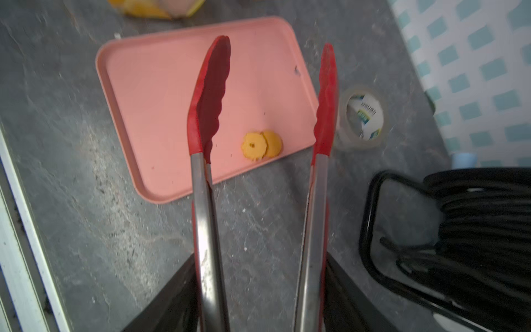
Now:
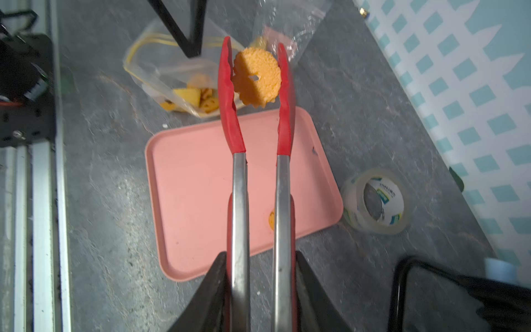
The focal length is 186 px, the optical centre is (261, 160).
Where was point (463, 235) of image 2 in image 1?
[430, 152]
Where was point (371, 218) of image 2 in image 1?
[353, 134]
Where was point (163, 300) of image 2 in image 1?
[145, 224]
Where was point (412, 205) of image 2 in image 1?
[389, 126]
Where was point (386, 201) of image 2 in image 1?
[366, 121]
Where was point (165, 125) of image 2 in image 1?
[118, 35]
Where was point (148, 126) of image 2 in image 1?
[94, 35]
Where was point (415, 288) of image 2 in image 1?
[385, 198]
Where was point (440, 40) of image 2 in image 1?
out of view
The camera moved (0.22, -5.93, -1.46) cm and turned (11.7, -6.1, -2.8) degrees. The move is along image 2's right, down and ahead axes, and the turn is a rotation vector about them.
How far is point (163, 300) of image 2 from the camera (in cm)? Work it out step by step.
Match in image 1: (145, 224)
Lens distortion: small, but non-square pixels can throw off triangulation
Depth by eye ≈ 26.0 cm
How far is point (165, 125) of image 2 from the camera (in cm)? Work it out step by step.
Match in image 1: (118, 35)
Lens distortion: small, but non-square pixels can throw off triangulation
Depth by eye ≈ 33.5 cm
